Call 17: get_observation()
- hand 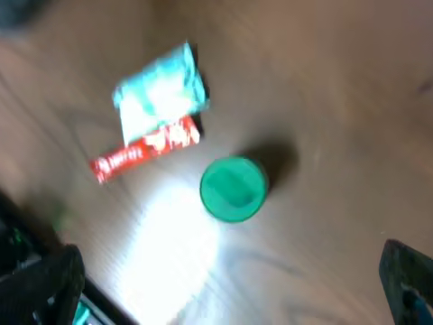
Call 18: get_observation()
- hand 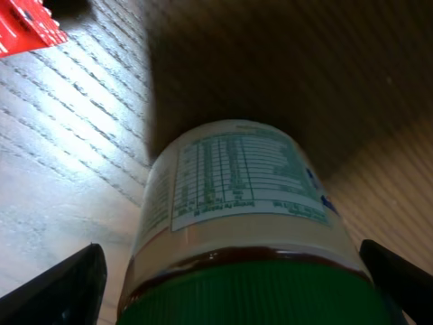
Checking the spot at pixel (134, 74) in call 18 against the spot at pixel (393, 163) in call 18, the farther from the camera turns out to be the spot at pixel (393, 163) in call 18.
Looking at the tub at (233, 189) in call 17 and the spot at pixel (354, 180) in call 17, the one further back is the spot at pixel (354, 180) in call 17.
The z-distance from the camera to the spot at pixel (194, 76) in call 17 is 37 centimetres.
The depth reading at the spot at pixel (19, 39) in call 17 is 44 centimetres.
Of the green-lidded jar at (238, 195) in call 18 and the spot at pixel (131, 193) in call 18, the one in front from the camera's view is the green-lidded jar at (238, 195) in call 18.
